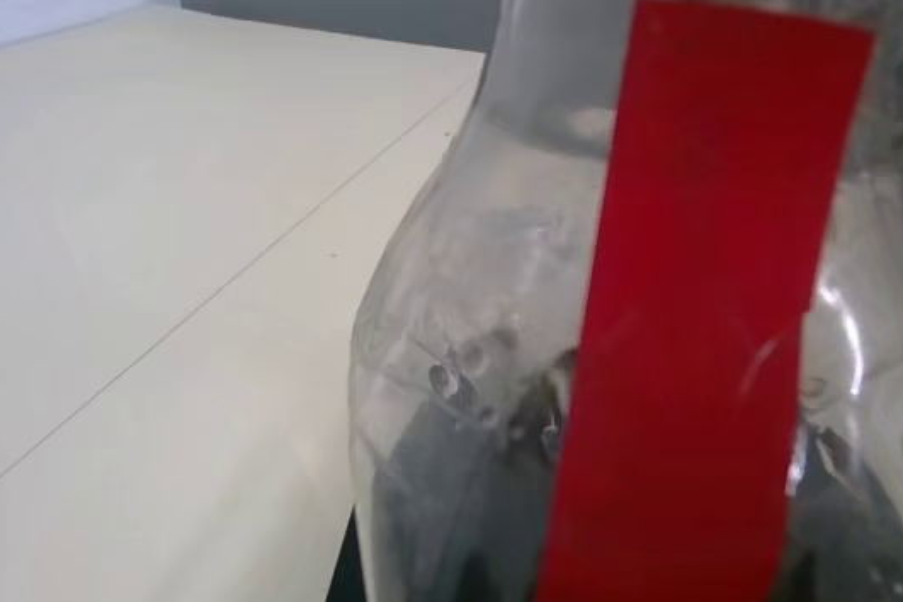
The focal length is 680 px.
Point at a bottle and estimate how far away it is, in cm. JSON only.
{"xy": [667, 429], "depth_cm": 6.4}
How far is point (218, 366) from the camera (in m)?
0.254
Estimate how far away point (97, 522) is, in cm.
19.6
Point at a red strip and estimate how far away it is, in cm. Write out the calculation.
Position in the image: (667, 528)
Edge pixels: (584, 338), (797, 376)
Apparent size = sqrt((797 - 584)^2 + (376 - 338)^2) = 216 px
True size ≈ 2.0 cm
Distance from the camera = focal length * true size / apparent size = 680 * 2.0 / 216 = 6.3 cm
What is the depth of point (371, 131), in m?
0.447
